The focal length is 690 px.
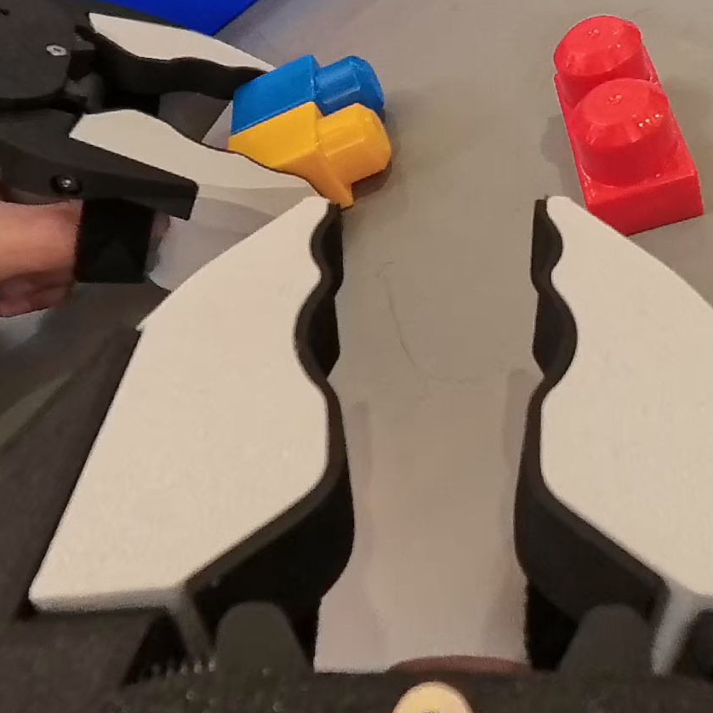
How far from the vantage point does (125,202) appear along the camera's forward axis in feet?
0.76

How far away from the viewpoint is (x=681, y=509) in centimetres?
6.9

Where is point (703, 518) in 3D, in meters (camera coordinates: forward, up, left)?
(0.068, -0.016, -0.035)

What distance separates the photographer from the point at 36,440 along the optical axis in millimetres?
83

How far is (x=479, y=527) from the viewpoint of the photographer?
0.586 feet

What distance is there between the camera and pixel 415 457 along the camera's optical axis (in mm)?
198

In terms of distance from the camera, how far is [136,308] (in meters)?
0.30

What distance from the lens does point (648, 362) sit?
0.09 meters

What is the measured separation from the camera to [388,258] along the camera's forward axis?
0.24 m

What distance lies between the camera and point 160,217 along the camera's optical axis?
0.24 m
